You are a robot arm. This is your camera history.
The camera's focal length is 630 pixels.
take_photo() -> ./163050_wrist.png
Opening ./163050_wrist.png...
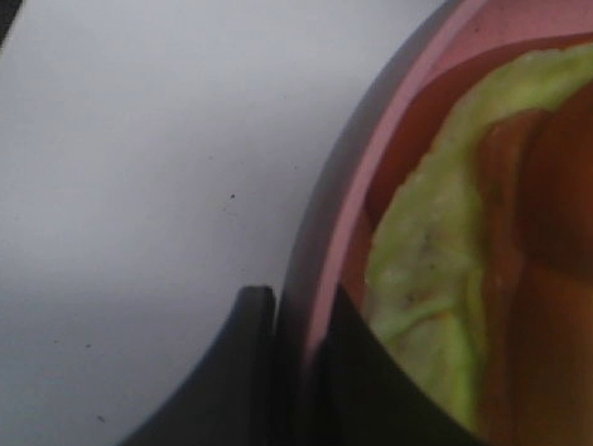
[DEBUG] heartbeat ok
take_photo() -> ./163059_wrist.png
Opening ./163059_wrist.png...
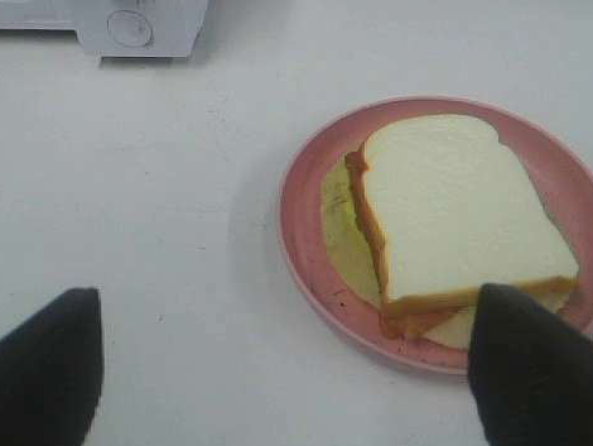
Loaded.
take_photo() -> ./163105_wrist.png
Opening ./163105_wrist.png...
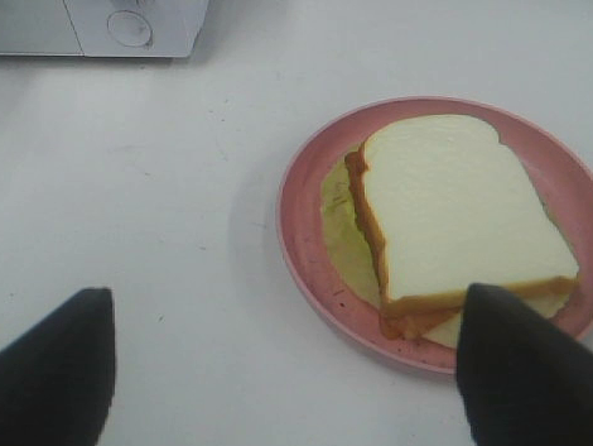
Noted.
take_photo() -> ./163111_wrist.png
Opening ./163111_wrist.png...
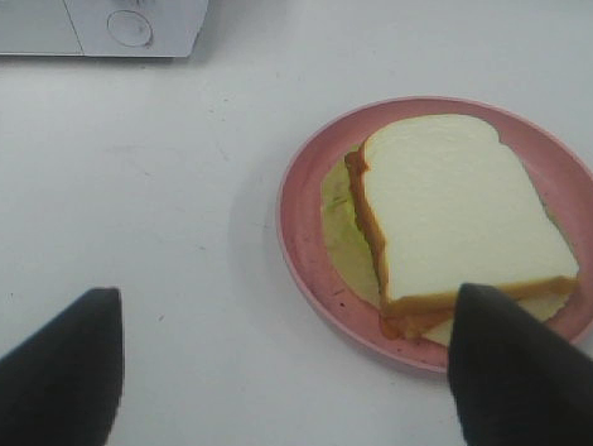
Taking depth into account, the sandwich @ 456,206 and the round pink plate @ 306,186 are 11 centimeters apart.
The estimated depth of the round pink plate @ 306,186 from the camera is 43 centimeters.
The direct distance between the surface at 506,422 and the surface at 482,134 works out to 34 centimeters.
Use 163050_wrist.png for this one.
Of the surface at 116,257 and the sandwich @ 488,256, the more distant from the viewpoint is the surface at 116,257.
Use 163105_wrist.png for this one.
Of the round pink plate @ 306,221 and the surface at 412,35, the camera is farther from the surface at 412,35.
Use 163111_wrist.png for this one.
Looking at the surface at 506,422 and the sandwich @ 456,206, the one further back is the sandwich @ 456,206.
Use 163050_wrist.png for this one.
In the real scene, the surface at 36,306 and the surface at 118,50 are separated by 10 centimeters, point to point.
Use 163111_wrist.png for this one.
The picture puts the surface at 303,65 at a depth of 53 centimeters.
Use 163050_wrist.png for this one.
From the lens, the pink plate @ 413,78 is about 11 centimeters away.
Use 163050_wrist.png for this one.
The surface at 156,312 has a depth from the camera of 26 centimeters.
